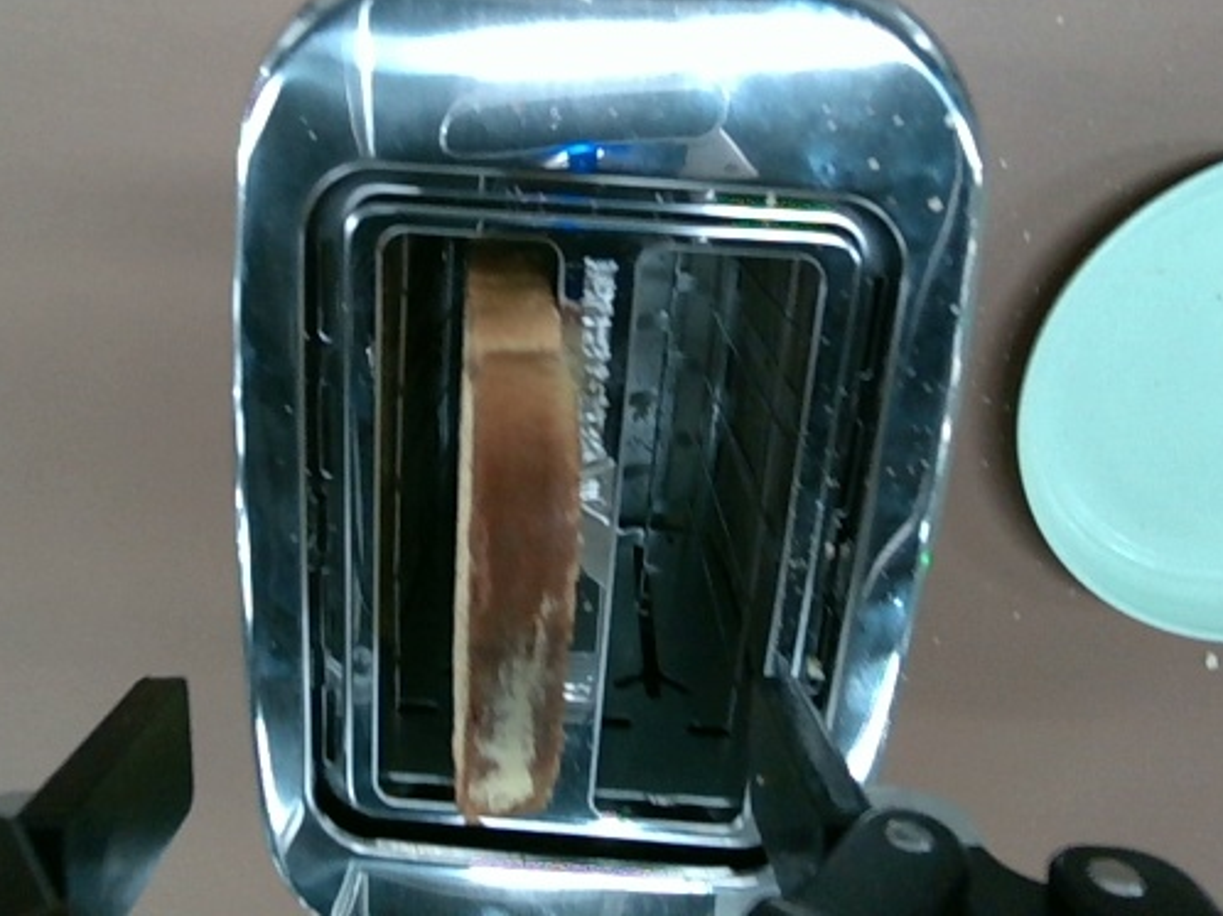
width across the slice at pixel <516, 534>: 0.8 inches
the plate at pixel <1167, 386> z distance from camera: 14.5 inches
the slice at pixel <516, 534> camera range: 6.1 inches
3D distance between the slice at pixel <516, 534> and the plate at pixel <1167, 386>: 12.9 inches
